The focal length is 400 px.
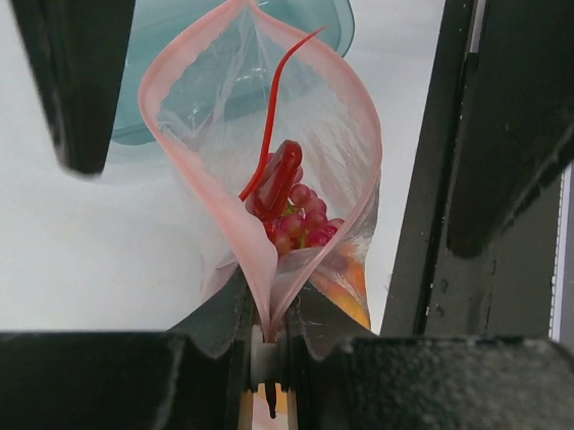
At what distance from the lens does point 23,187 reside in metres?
0.502

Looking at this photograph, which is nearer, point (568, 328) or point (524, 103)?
point (524, 103)

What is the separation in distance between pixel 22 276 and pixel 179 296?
196 mm

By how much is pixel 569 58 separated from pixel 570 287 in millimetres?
435

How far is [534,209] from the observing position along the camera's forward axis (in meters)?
0.445

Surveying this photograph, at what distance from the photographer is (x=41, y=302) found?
0.448 meters

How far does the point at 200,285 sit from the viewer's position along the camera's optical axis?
1.456ft

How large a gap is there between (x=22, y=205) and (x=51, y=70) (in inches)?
19.96

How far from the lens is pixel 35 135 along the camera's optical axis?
0.529m

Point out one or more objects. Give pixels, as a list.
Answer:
- zipper [223,201]
- white slider [264,356]
- lobster [277,174]

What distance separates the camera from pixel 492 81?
0.089 metres

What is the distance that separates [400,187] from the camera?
46.9 cm

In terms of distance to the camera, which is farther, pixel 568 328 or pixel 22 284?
pixel 22 284

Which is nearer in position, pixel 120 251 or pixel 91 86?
pixel 91 86

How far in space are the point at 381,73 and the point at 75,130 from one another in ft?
1.627

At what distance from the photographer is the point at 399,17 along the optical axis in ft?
1.810

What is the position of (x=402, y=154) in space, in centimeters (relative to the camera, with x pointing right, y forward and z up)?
(13.8, 48.3, 7.3)

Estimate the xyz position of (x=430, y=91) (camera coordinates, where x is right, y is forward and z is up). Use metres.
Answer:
(0.183, 0.512, 0.158)
